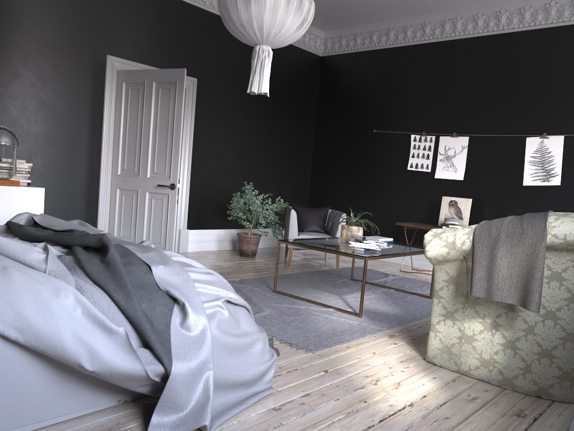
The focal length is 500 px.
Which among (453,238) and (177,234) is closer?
(453,238)

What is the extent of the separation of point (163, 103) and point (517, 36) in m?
4.93

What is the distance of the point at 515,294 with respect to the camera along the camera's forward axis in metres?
2.88

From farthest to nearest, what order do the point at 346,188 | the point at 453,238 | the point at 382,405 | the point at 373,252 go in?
the point at 346,188, the point at 373,252, the point at 453,238, the point at 382,405

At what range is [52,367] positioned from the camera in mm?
2173

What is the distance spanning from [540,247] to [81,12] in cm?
559

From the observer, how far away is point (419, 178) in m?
7.92

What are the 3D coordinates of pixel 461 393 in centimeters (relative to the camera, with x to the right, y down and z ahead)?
(105, 101, 298)

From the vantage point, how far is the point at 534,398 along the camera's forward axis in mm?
3006

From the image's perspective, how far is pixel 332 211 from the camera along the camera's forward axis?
7504 mm

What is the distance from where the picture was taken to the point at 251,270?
21.0 ft

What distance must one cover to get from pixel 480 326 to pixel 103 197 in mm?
4856

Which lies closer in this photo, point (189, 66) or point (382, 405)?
point (382, 405)

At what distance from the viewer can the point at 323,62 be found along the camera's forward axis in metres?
9.17

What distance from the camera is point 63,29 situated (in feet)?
18.8

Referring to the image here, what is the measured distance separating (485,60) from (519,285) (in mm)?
5365

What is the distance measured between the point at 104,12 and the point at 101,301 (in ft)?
16.4

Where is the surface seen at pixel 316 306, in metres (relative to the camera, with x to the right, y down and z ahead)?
(0.29, 0.78, 4.78)

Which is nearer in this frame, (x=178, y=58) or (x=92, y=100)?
(x=92, y=100)

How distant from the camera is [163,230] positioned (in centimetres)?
607

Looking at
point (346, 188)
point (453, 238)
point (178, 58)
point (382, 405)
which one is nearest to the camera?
point (382, 405)

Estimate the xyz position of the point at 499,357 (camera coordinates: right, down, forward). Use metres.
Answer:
(1.33, 0.83, 3.13)

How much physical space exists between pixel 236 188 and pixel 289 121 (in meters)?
1.68
